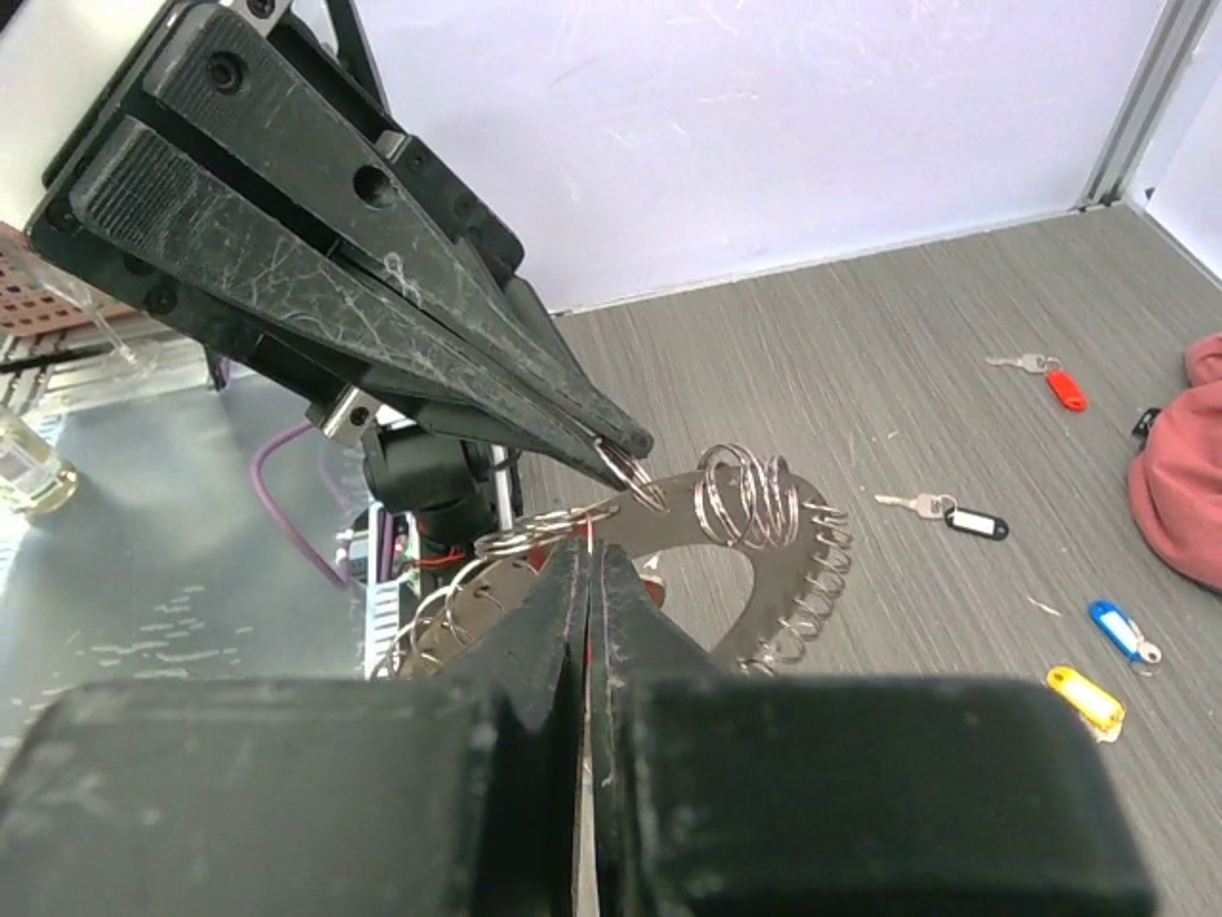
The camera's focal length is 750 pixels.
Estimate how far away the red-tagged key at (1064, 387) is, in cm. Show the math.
Real span ≈ 4.4 cm
Edge pixels: (1053, 370), (1080, 410)
Apparent span = sqrt((1080 - 1053)^2 + (410 - 370)^2) = 48 px
Distance from the camera = focal length * real span / apparent span = 750 * 4.4 / 48 = 68.8 cm
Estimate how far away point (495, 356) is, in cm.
16.2
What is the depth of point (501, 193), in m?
0.763
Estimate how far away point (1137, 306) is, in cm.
72.3
